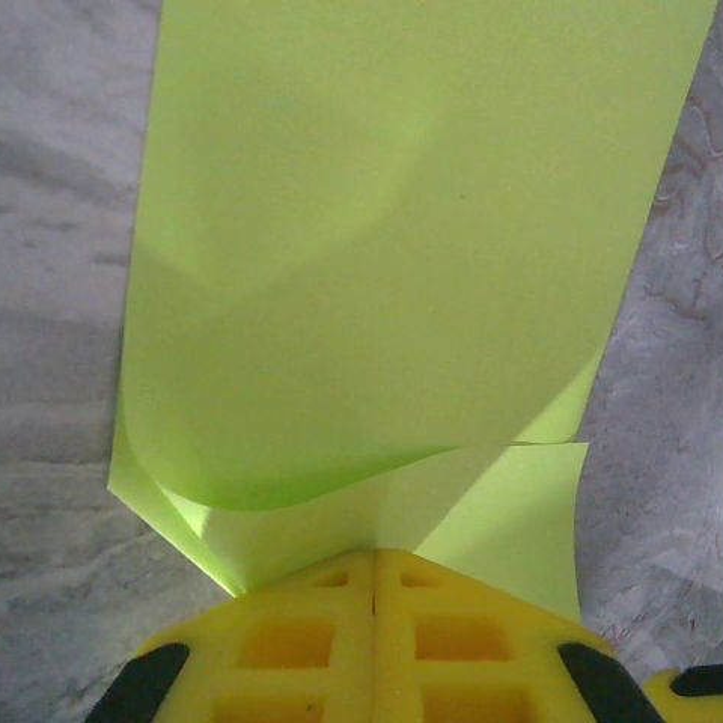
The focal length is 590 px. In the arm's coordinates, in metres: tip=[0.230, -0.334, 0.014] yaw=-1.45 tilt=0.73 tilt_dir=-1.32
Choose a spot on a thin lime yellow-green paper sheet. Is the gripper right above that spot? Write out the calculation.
Thin lime yellow-green paper sheet: pixel (395, 192)
Where the gripper would land: (364, 580)
Offset right in the image ≈ 0.003 m
Offset up in the image ≈ 0.060 m
Image right, in the arm's axes = (cos(yaw), sin(yaw)) = (cos(-1.45), sin(-1.45)) = (0.121, -0.993)
Image up, in the arm's axes = (-sin(yaw), cos(yaw)) = (0.993, 0.121)
Move = offset right × image right + offset up × image up = 0.003 × (0.121, -0.993) + 0.060 × (0.993, 0.121) = (0.060, 0.004) m
New position = tip + move = (0.230, -0.334) + (0.060, 0.004) = (0.290, -0.330) m
Distance to move = √(0.060² + 0.004²) = 0.060 m
Lined up (within 0.02 m)? 0.060 ≥ 0.02, so no
